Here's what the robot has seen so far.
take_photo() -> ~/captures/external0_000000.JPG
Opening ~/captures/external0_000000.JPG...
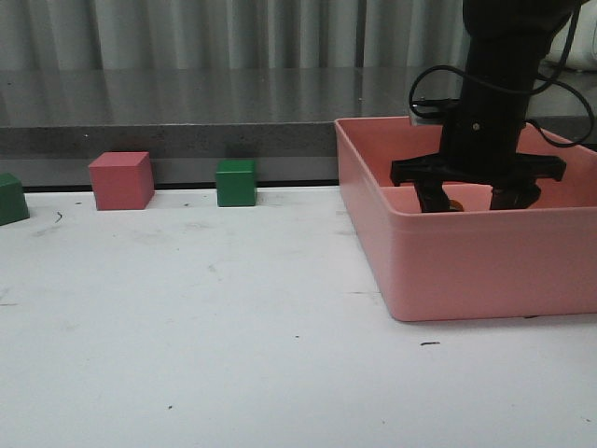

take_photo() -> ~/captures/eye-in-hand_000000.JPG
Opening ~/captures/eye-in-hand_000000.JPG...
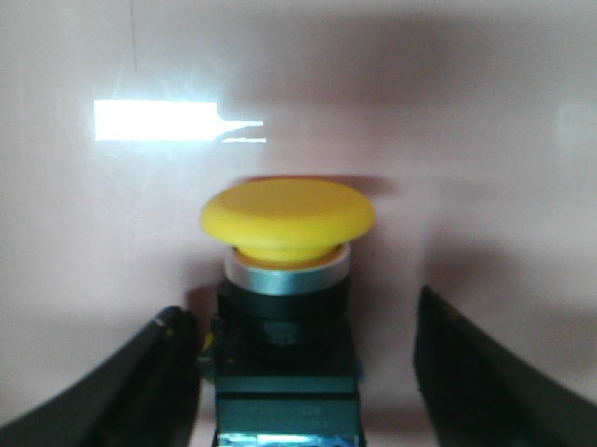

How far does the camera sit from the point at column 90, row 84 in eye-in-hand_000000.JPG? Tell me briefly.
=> About 4.7 inches.
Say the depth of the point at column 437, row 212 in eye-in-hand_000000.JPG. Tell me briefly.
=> Close to 5.0 inches.
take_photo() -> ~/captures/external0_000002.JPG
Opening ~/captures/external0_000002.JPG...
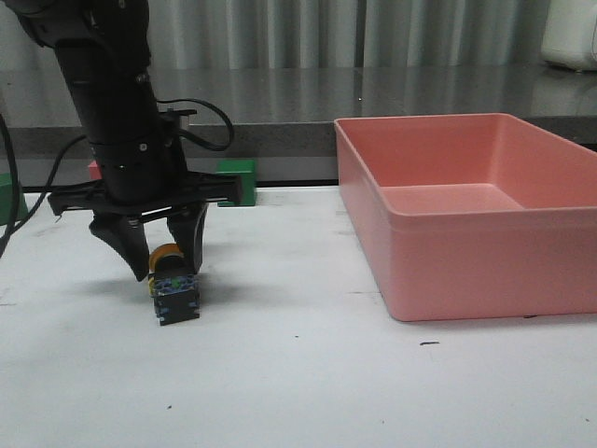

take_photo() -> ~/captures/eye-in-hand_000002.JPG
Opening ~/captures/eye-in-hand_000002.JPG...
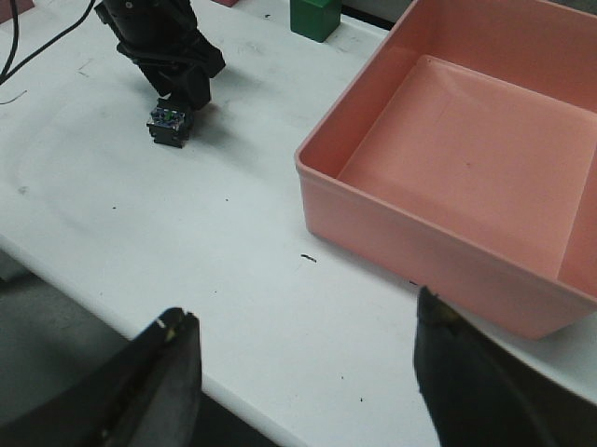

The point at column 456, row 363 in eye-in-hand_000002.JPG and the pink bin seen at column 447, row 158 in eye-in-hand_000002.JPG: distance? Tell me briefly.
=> That's roughly 16.4 inches.
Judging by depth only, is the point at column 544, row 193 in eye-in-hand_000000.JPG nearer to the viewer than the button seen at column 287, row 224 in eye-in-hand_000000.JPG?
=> no
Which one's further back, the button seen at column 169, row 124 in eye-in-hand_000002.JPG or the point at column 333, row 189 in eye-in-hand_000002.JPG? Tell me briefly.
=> Probably the button seen at column 169, row 124 in eye-in-hand_000002.JPG.
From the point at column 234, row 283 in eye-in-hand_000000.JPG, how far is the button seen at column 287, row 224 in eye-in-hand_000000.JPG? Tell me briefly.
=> It comes to 0.8 inches.
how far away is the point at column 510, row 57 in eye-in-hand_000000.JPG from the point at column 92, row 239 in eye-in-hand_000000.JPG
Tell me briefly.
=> Best guess: 4.8 inches.
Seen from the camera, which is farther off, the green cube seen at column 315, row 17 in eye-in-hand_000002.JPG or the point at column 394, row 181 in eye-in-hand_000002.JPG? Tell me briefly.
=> The green cube seen at column 315, row 17 in eye-in-hand_000002.JPG is further.
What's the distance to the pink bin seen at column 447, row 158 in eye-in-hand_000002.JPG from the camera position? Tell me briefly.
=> 18.8 inches.
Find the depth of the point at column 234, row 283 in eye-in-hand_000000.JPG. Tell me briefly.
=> 4.0 inches or so.
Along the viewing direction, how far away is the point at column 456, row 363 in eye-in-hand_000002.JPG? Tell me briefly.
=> About 3.5 inches.
